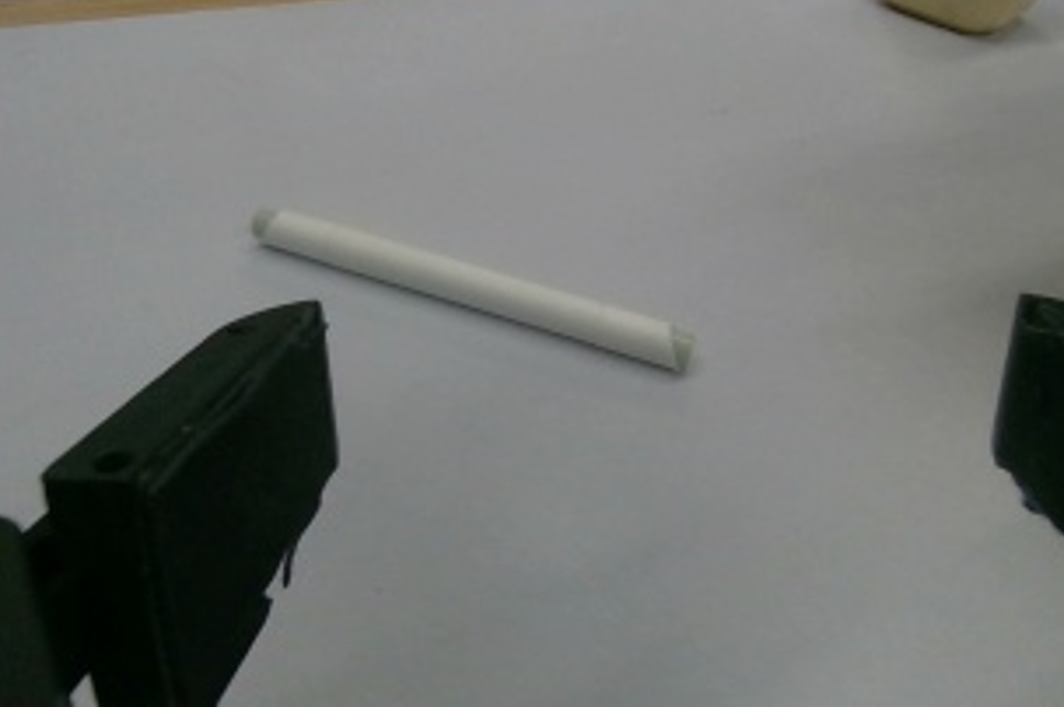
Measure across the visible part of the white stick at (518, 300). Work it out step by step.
Real size ≈ 14.6 cm
Edges: (253, 219), (692, 353)
Size in pixels = √((692 − 253)² + (353 − 219)²) = 459 px
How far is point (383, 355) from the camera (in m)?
0.218
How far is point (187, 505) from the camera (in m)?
0.064
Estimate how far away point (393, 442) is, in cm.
19.5
